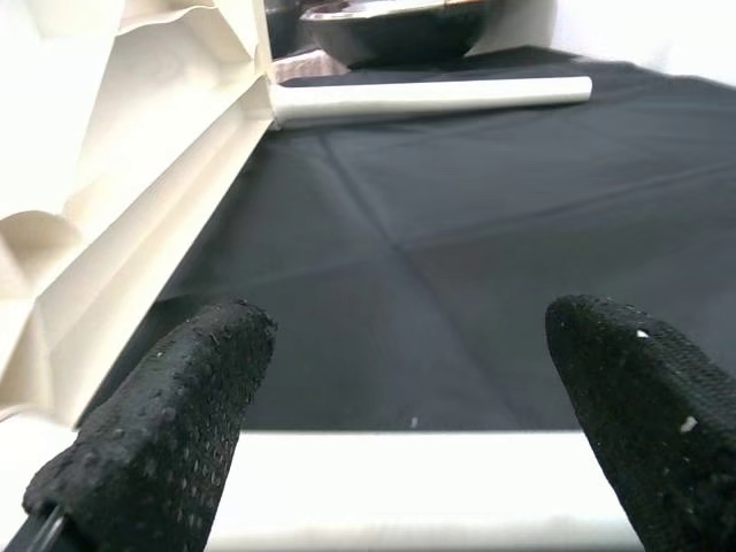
**Pixel (428,362) or pixel (215,374): which one is nearer the camera?**
pixel (215,374)

**What depth would a depth sensor at the camera report for pixel (667,289)? Report lengths in cm.**
26.9

**Hey, which is nearer the camera, pixel (248,365) or pixel (346,109)?**
pixel (248,365)

**How far from the camera would you say pixel (672,146) is? Report lengths in cm.**
44.1

**In this picture, how far from the camera is pixel (300,150)? Report lengths in cm.**
53.7

